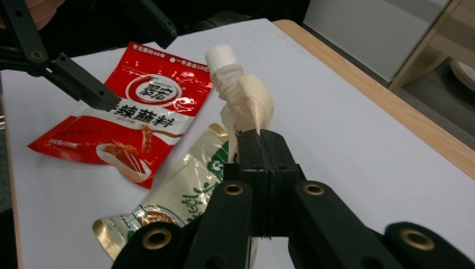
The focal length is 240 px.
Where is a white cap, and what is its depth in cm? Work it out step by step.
Pixel: (220, 56)
Opposite edges: (206, 62), (232, 52)
Size in pixels = sqrt((232 - 206)^2 + (62 - 52)^2) = 28 px
Actual size: about 1.4 cm
Depth = focal length * actual size / size in pixels = 240 * 1.4 / 28 = 12.0 cm
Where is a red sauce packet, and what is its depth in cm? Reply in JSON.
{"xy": [124, 137], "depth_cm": 28.9}
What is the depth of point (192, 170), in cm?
28.8
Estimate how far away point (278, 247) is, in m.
0.250
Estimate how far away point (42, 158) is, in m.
0.287
